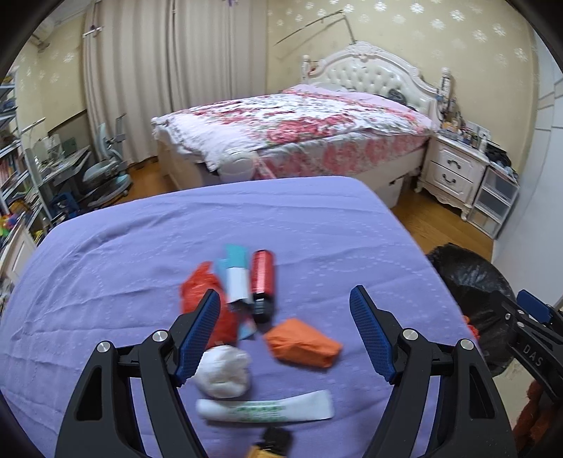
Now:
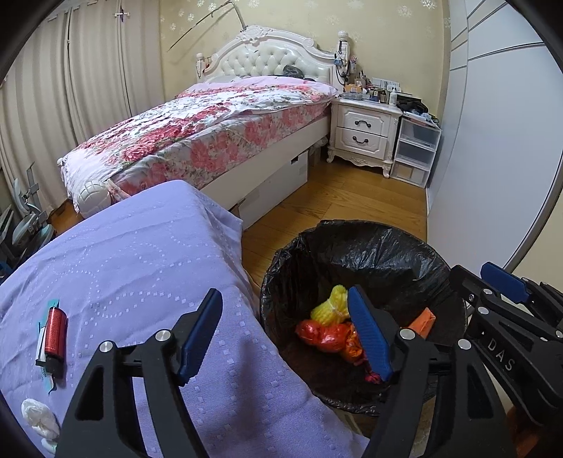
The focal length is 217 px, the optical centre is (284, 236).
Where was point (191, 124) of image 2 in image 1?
[326, 127]
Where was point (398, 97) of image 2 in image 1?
[488, 145]
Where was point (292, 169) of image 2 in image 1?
[388, 191]
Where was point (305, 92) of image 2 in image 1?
[411, 122]
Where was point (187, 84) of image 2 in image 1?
[291, 82]
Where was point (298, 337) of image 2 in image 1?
hidden
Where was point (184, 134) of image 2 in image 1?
[321, 134]
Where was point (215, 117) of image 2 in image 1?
[344, 127]
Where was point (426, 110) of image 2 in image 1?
[509, 164]
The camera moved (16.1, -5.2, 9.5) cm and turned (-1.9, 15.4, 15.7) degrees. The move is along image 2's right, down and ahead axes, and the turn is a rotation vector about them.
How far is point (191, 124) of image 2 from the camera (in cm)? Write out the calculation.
Match in image 1: (326, 127)
Lens distortion: too large to triangulate
Estimated depth ≈ 61.0 cm
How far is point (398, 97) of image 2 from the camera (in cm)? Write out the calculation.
Match in image 1: (488, 145)
Lens distortion: too large to triangulate
Estimated depth ≈ 127.1 cm
